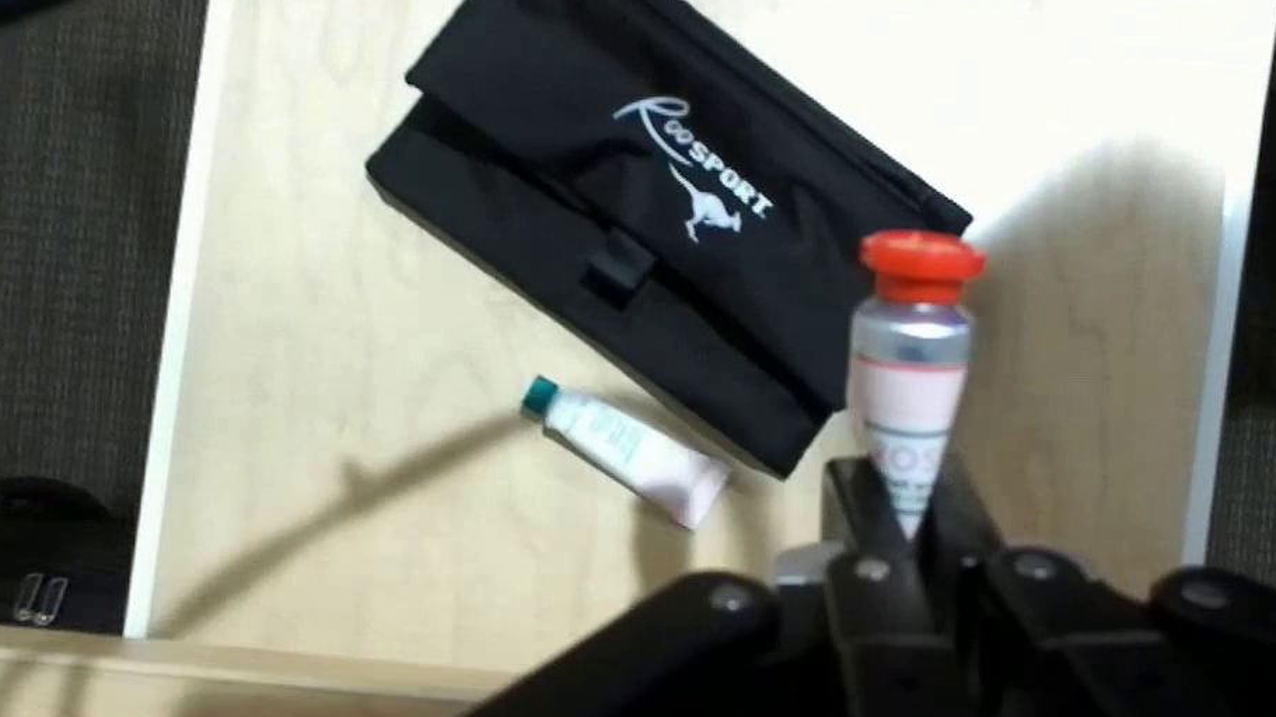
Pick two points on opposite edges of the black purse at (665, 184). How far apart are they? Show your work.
Physical span ≈ 10.6 cm
Edges: (560, 326), (759, 60)
Apparent span = √((759 − 560)² + (326 − 60)²) = 332 px
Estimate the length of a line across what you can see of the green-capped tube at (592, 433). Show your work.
Physical span ≈ 7.0 cm
Edges: (524, 396), (715, 499)
Apparent span = √((715 − 524)² + (499 − 396)²) = 217 px
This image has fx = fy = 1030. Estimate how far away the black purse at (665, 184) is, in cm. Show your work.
Depth = focal length × physical span ÷ apparent span = 1030 × 10.6 ÷ 332 = 32.9 cm
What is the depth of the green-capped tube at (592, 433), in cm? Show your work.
Depth = focal length × physical span ÷ apparent span = 1030 × 7.0 ÷ 217 = 33.2 cm
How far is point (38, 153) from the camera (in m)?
1.019
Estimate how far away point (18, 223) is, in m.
1.018
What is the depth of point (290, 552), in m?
0.335
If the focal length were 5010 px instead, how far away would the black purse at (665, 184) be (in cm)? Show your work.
Depth = focal length × physical span ÷ apparent span = 5010 × 10.6 ÷ 332 = 160.0 cm
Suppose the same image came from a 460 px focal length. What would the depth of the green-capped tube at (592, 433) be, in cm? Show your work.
Depth = focal length × physical span ÷ apparent span = 460 × 7.0 ÷ 217 = 14.8 cm
